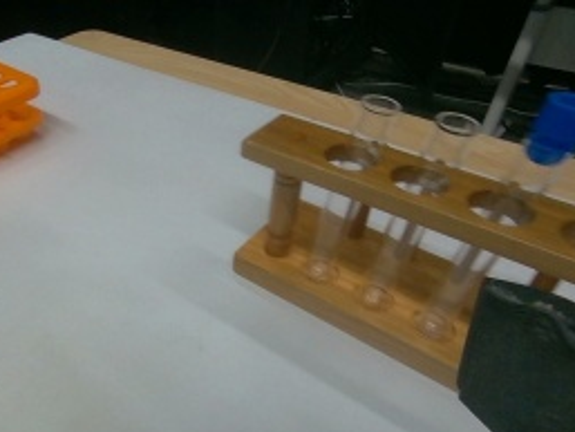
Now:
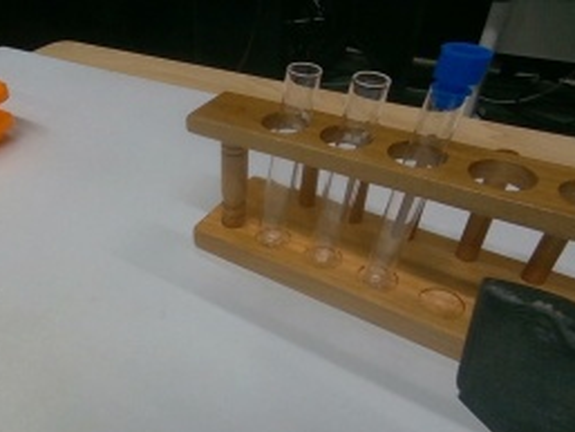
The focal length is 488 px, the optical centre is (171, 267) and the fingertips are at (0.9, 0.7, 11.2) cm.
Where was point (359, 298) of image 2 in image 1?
[410, 347]
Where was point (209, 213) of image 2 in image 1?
[250, 238]
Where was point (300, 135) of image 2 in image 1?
[368, 174]
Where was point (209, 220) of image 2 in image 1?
[250, 246]
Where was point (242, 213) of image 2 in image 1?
[288, 242]
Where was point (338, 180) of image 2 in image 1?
[403, 221]
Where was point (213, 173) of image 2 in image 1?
[257, 193]
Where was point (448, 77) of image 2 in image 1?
[552, 131]
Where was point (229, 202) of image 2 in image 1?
[275, 230]
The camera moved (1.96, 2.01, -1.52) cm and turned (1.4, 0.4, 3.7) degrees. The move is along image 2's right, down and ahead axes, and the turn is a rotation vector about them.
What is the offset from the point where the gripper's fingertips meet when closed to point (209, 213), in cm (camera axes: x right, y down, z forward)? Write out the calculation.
Same point in image 1: (250, 238)
Lens distortion: small
With the camera's turn undone = (250, 238) rotated by (-1.4, -0.4, -3.7) degrees = (245, 245)
Parallax in x = 245 - 209 = 36 px
Pixels from centre = 245 - 171 = 74 px
Depth = (focal length * move right - pixels from centre * move ahead) / parallax = (488 * 1.96 - 74 * (-1.52)) / 36 = (956.48 - (-112.48)) / 36 = 1068.96 / 36 = 29.7 cm
Right of the camera = (x - centre x) * depth / focal length = (209 - 171) * 29.7 / 488 = 2.3 cm
Down from the camera = (y - centre y) * depth / focal length = (213 - 267) * 29.7 / 488 = -3.3 cm
Offset = (right, down, depth) - fingertips = (2.3, -3.3, 29.7) - (0.9, 0.7, 11.2) = (1.4, -4.0, 18.5) cm
Between the fingers? no
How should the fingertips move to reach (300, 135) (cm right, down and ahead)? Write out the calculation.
Same point in image 1: (368, 174)
Lens distortion: small
With the camera's turn undone = (368, 174) rotated by (-1.4, -0.4, -3.7) degrees = (357, 174)
Parallax in x = 357 - 300 = 57 px
Pixels from centre = 357 - 171 = 186 px
Depth = (focal length * move right - pixels from centre * move ahead) / parallax = (488 * 1.96 - 186 * (-1.52)) / 57 = (956.48 - (-282.72)) / 57 = 1239.2 / 57 = 21.7 cm
Right of the camera = (x - centre x) * depth / focal length = (300 - 171) * 21.7 / 488 = 5.7 cm
Down from the camera = (y - centre y) * depth / focal length = (135 - 267) * 21.7 / 488 = -5.9 cm
Offset = (right, down, depth) - fingertips = (5.7, -5.9, 21.7) - (0.9, 0.7, 11.2) = (4.8, -6.6, 10.5) cm
Between the fingers? no
